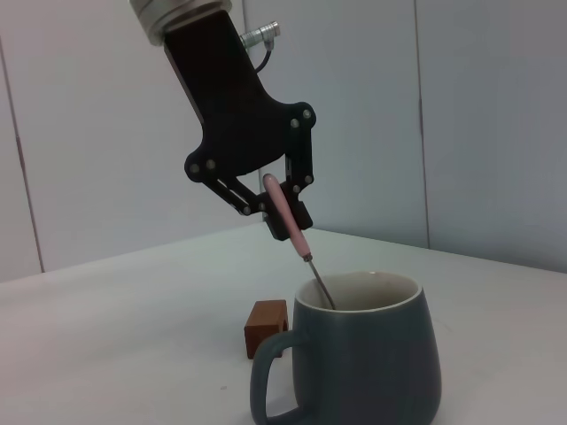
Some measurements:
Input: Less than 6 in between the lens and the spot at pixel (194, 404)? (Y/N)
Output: N.
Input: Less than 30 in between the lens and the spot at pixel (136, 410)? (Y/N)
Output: Y.
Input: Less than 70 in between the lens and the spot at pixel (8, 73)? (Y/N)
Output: Y.
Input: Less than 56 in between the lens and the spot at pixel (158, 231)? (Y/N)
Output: Y.
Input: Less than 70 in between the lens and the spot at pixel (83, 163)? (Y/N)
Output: Y.
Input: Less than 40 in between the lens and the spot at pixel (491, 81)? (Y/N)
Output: Y.
